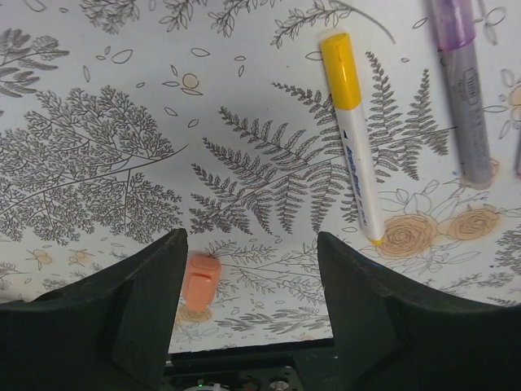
Suppose a gust pushed the yellow-orange cap at x=337, y=49 leftward in the camera's view. Would that bring it nearer to the orange cap at x=203, y=269 side to side? Answer: Yes.
From the camera's view, which way should the yellow-orange cap at x=337, y=49 not be slid if it is meant to get closer to the orange cap at x=203, y=269 sideways: right or left? Answer: Right.
Suppose a leash fixed at the camera lets a toy go as far as the yellow-orange cap at x=337, y=49 at most. Could the toy get to the orange cap at x=203, y=269? Answer: No.
If the orange cap at x=203, y=269 and the yellow-orange cap at x=337, y=49 were towed in a line straight toward the camera, would the yellow-orange cap at x=337, y=49 be in front? Answer: Yes.
